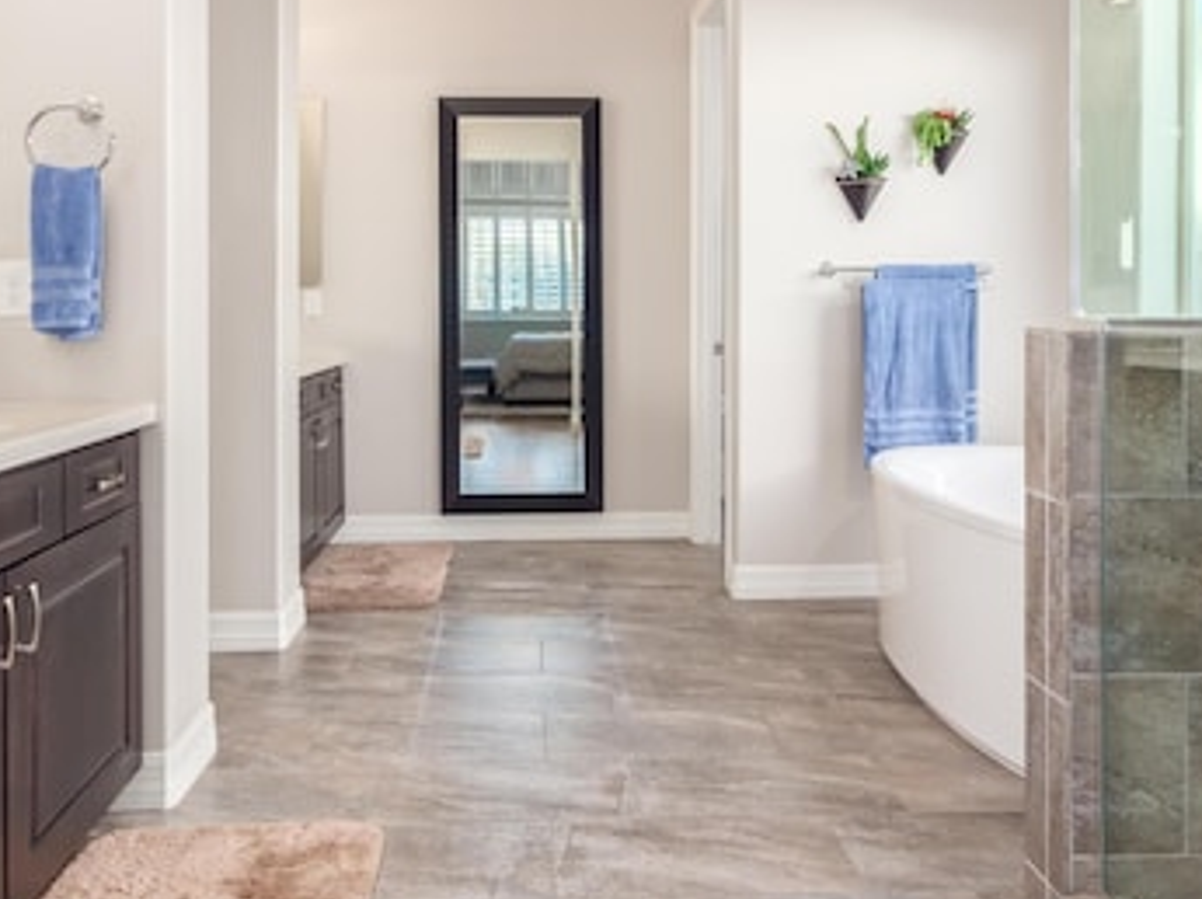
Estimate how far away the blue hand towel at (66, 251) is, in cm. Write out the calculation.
Edge pixels: (66, 165), (66, 340)
Real size ≈ 35.3 cm
Size in the image = 340 - 165 = 175 px
Focal length ≈ 1150 px
Depth = focal length × real size / size in the image = 1150 × 35.3 / 175 = 232.0 cm
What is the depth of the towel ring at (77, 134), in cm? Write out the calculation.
Edge pixels: (21, 134), (114, 134)
Real size ≈ 19.4 cm
Size in the image = 114 - 21 = 93 px
Depth = focal length × real size / size in the image = 1150 × 19.4 / 93 = 239.9 cm
